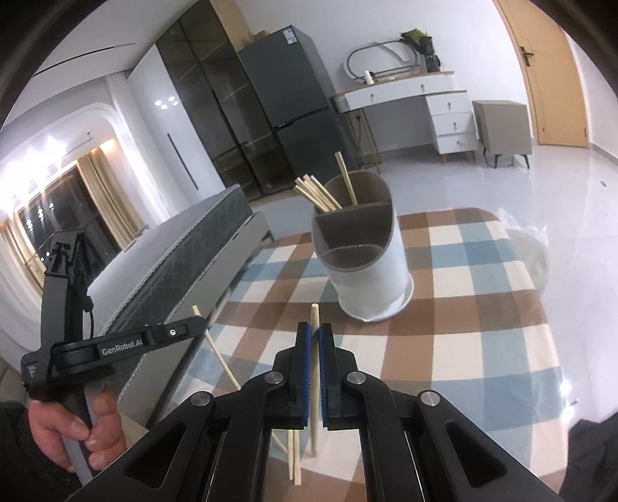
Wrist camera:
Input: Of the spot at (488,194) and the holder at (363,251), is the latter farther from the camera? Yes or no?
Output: no
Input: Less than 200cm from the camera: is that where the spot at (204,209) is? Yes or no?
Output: yes
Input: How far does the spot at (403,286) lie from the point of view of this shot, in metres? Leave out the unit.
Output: 0.303
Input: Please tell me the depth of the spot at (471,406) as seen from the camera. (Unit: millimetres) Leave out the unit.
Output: 180
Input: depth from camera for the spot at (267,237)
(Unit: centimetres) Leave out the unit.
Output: 133.7
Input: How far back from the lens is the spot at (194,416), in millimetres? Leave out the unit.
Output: 56
